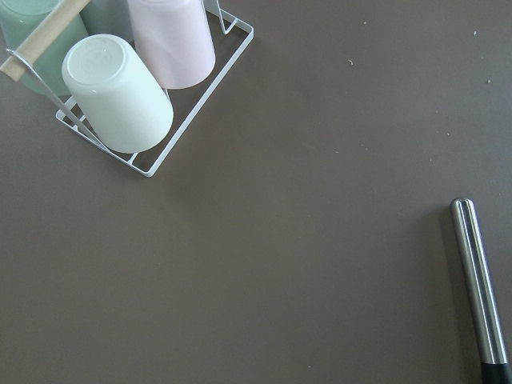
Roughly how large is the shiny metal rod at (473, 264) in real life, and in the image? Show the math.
Real span ~ 17.2 cm
Opposite edges: (459, 198), (495, 363)
Apparent span = sqrt((495 - 459)**2 + (363 - 198)**2) = 169 px
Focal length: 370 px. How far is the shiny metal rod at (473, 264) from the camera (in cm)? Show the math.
Depth = focal length * real span / apparent span = 370 * 17.2 / 169 = 37.7 cm
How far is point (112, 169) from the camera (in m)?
0.430
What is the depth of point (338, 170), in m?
0.438
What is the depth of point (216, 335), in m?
0.387
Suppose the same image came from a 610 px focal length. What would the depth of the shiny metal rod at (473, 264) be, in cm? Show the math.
Depth = focal length * real span / apparent span = 610 * 17.2 / 169 = 62.1 cm
